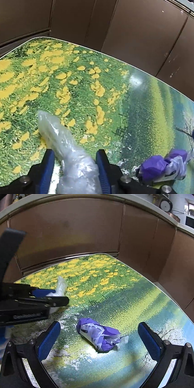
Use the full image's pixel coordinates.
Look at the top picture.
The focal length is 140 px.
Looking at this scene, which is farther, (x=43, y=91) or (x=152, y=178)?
(x=43, y=91)

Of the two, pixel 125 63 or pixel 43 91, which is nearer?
pixel 43 91

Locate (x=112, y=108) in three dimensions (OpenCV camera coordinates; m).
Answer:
(0.021, 0.015, 0.191)

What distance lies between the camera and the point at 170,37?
30.03 inches

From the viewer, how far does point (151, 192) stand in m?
0.064

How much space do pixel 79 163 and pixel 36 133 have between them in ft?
0.204

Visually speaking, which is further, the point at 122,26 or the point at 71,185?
the point at 122,26

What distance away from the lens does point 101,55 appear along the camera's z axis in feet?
0.974

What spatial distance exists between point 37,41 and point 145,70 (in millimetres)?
847

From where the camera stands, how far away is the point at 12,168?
9.8 cm

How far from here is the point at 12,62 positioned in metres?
0.205

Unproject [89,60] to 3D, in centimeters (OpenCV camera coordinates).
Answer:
(-1.4, -7.1, 26.5)

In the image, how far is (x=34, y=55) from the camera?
23.3cm

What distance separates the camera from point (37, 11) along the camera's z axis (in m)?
0.338

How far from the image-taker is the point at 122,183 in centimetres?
7.1

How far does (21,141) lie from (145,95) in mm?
205

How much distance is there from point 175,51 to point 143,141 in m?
0.863
